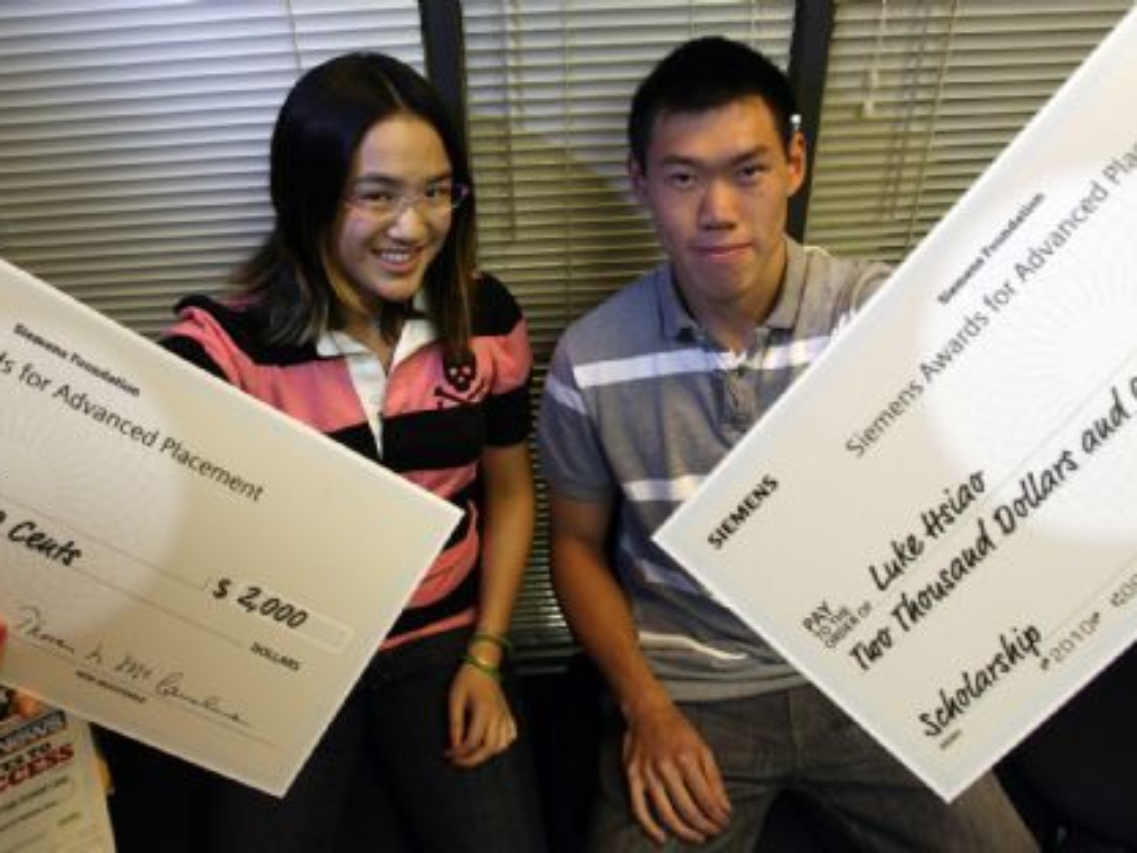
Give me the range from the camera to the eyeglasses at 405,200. 97.5 cm
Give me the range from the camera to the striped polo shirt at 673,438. 106.4 cm
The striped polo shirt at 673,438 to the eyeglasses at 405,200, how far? 38.3 cm
